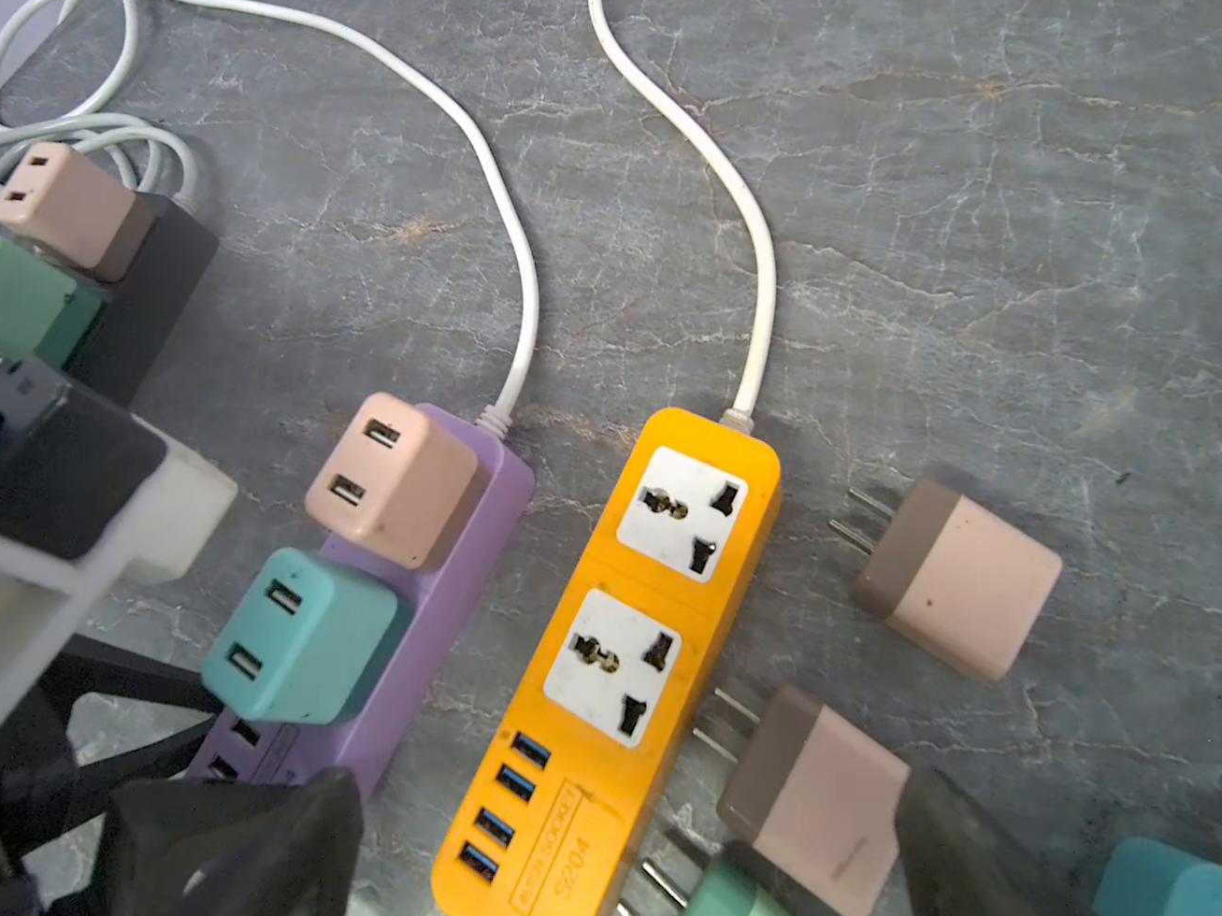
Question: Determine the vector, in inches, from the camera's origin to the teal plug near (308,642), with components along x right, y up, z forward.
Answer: (-3.4, -2.0, 6.8)

